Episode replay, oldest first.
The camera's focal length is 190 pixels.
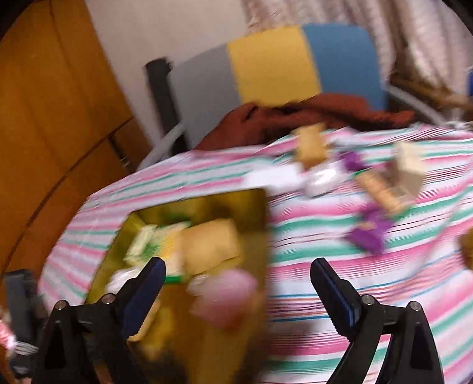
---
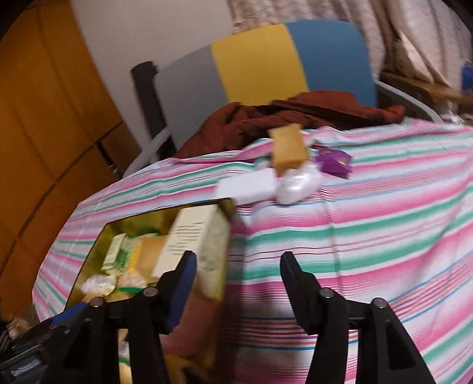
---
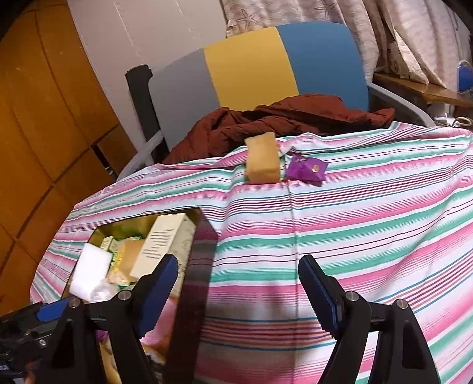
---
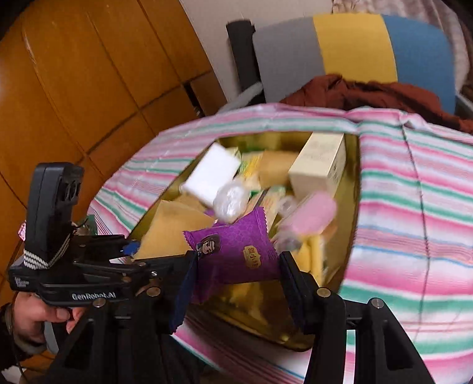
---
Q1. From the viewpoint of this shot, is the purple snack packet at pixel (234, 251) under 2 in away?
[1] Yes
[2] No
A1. 2

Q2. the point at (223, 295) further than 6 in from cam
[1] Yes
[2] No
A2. 1

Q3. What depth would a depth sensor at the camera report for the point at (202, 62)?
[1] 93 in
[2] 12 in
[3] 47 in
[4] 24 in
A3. 3

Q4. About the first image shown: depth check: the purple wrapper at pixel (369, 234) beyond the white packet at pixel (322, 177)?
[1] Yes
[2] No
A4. 2

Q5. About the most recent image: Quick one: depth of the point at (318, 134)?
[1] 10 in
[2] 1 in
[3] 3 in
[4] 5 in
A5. 1

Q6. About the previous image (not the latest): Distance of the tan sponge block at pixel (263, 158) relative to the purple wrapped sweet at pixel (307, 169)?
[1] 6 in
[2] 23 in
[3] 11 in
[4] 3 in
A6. 4

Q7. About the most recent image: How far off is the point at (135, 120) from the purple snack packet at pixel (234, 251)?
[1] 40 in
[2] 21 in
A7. 1

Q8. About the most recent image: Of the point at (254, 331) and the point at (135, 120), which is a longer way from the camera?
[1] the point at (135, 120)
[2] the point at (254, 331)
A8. 1

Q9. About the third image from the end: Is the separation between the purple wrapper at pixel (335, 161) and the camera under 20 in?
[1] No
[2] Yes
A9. 2

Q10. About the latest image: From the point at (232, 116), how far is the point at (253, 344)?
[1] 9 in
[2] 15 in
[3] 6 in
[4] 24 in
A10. 4

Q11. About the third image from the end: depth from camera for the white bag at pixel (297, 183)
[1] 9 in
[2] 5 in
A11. 1

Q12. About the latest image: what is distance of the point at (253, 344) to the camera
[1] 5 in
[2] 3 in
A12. 1

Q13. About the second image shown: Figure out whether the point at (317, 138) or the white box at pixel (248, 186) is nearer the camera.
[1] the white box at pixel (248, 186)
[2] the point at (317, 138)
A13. 1

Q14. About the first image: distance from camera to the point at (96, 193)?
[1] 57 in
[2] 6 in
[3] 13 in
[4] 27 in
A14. 4

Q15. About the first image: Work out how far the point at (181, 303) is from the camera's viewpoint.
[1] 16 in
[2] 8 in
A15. 2

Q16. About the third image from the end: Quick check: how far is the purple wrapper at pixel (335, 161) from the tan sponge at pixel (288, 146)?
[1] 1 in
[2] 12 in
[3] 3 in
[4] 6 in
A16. 3

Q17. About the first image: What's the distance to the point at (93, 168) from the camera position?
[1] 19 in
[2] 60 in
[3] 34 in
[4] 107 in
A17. 3

